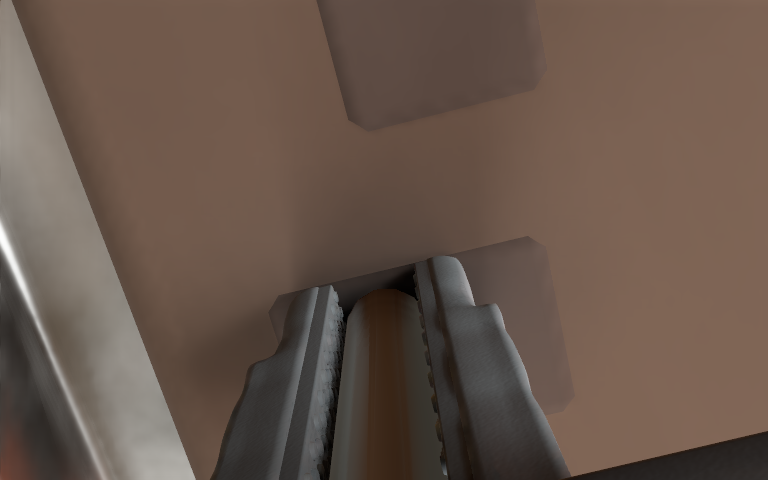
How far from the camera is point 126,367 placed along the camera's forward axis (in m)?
0.241

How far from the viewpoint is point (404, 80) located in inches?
6.55

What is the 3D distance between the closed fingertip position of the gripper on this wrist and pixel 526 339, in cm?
3.6

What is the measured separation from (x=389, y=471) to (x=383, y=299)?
7.2cm

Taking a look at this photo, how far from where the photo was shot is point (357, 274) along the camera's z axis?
18.2 cm

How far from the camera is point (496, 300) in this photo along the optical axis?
0.599 feet

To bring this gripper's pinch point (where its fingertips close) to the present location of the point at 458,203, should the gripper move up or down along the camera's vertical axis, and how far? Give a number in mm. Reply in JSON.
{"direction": "up", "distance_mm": 28}

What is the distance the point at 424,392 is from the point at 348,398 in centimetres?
1.4

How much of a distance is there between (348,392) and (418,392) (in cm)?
1.3

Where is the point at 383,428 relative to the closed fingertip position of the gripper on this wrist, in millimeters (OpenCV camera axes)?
(0, 11, -68)

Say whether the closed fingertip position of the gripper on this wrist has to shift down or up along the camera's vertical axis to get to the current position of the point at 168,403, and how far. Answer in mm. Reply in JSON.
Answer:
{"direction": "down", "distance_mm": 26}

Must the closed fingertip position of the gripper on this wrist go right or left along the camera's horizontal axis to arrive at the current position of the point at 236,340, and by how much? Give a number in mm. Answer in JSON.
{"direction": "left", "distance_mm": 38}

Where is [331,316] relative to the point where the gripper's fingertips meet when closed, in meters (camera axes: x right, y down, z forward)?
(-0.012, -0.002, -0.016)

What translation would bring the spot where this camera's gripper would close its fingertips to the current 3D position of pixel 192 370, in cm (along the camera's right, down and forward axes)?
(-5.0, 1.5, 0.5)

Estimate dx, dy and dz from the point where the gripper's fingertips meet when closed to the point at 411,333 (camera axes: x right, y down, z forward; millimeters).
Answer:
(6, 1, -27)

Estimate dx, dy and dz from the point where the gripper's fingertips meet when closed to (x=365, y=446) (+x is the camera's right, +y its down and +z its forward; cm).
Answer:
(-0.3, 1.2, -7.2)

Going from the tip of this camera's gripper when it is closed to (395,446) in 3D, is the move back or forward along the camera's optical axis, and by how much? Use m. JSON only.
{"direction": "back", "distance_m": 0.074}

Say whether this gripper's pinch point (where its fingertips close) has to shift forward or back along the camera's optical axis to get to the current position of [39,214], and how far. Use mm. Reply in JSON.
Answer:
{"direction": "forward", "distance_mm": 41}

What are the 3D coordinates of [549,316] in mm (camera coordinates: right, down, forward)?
(42, 19, 184)

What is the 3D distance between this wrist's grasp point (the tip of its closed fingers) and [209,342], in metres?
0.045
